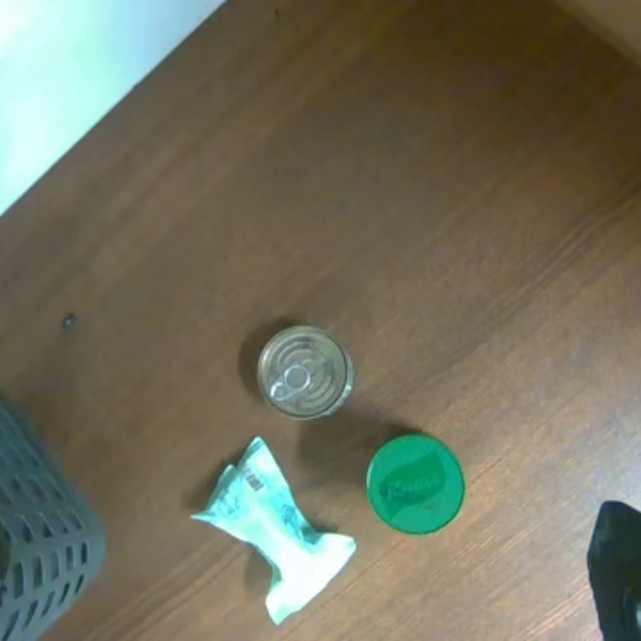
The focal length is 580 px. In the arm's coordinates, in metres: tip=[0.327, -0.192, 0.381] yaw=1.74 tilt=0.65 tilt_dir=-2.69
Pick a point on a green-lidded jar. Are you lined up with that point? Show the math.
Green-lidded jar: at (415, 479)
Going straight down, the gripper lands at: (398, 455)
Gap right in the image ~ 0.012 m
Gap up in the image ~ -0.015 m
Image right, in the arm's axes = (cos(yaw), sin(yaw)) = (cos(1.74), sin(1.74)) = (-0.168, 0.986)
Image up, in the arm's axes = (-sin(yaw), cos(yaw)) = (-0.986, -0.168)
Move = gap right * image right + gap up * image up = 0.012 * (-0.168, 0.986) + (-0.015) * (-0.986, -0.168) = (0.013, 0.014) m
Goal = tip + move = (0.327, -0.192) + (0.013, 0.014) = (0.340, -0.178) m
Length of the move = sqrt(0.013**2 + 0.014**2) = 0.019 m
Lined up (within 0.02 m)? 0.019 < 0.02, so yes
